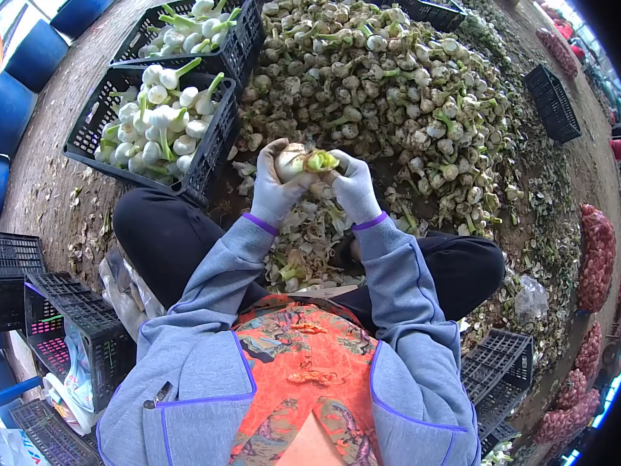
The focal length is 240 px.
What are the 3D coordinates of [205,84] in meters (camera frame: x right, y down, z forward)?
(-0.256, -0.380, 0.477)

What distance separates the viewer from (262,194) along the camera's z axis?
0.36 metres

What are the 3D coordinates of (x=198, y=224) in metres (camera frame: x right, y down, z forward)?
(-0.193, -0.015, 0.382)

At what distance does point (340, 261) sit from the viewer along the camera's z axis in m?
0.72

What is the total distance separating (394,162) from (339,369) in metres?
0.78

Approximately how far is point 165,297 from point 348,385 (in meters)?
0.34

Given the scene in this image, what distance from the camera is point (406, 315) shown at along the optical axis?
34.9cm

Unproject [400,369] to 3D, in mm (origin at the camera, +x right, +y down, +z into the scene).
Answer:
(106, 152, 224)

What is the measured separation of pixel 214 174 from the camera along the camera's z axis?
2.120ft

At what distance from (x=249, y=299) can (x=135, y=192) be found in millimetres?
300

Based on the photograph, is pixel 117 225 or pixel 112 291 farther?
pixel 112 291

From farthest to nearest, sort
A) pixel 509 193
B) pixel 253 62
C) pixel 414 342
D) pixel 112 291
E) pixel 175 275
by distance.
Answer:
pixel 509 193 > pixel 253 62 > pixel 112 291 > pixel 175 275 > pixel 414 342

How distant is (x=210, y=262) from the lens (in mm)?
334

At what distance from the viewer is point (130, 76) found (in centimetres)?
47.0

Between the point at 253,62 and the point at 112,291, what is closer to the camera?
the point at 112,291

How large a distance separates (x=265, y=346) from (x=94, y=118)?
0.85m

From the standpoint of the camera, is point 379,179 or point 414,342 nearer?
point 414,342

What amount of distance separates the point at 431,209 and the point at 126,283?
110.6 cm

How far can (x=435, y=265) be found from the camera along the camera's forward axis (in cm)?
41.8

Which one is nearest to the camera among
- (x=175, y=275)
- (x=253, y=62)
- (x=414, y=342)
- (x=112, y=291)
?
(x=414, y=342)

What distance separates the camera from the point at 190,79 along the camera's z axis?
1.559 feet

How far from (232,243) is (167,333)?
0.16 meters

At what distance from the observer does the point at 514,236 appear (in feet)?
2.68
